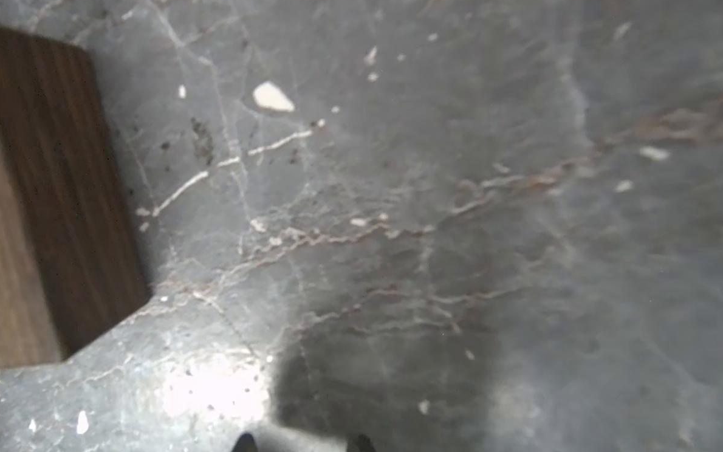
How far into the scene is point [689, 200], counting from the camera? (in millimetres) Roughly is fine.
87
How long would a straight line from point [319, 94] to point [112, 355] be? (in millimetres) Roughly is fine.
85
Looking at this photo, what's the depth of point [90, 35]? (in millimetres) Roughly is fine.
88
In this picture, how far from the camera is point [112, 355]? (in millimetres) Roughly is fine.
104
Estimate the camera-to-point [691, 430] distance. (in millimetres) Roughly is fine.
96
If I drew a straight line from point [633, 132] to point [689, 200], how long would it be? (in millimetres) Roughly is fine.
16
